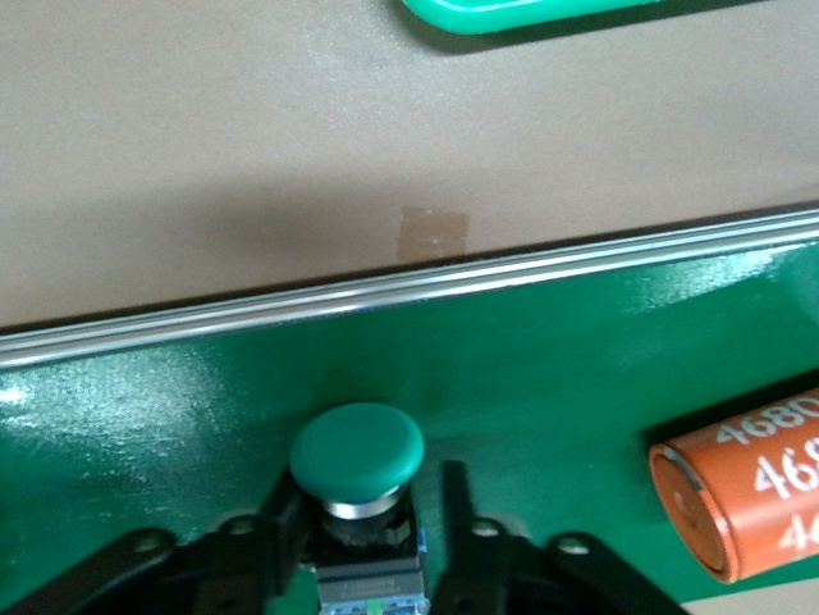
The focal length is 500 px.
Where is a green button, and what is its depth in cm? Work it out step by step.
Position in the image: (356, 451)
Opposite edges: (297, 482), (415, 423)
Span in the image = √((415 − 297)² + (482 − 423)²) = 132 px
Real span ≈ 3.7 cm
Distance = focal length × real span / span in the image = 500 × 3.7 / 132 = 14.0 cm
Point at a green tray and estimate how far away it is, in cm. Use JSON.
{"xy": [535, 365], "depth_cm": 15.8}
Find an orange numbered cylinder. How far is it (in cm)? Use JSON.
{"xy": [735, 481], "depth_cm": 14.8}
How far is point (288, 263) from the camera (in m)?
0.210
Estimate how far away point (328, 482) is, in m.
0.129
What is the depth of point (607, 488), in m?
0.177
